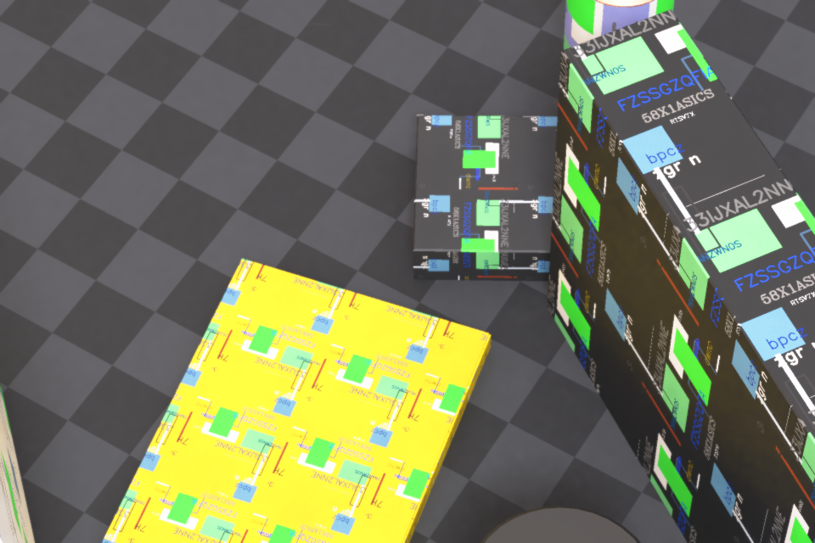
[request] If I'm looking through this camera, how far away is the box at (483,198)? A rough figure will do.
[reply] 122 centimeters
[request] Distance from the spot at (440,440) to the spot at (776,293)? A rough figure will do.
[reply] 24 centimeters
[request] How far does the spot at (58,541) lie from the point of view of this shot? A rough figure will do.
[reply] 115 centimeters
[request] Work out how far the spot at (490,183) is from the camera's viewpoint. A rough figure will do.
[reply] 123 centimeters
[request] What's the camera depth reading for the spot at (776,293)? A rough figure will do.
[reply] 97 centimeters
